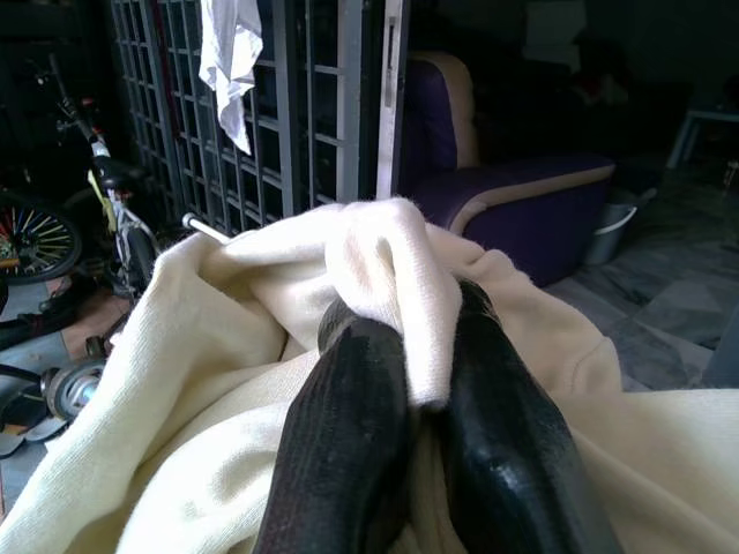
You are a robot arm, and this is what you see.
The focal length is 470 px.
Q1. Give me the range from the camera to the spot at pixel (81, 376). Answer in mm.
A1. 1122 millimeters

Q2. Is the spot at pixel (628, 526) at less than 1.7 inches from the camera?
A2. No

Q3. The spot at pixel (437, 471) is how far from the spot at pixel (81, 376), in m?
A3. 1.291 meters

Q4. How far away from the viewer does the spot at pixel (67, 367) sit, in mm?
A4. 1105 millimeters

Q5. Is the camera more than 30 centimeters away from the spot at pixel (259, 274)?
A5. No

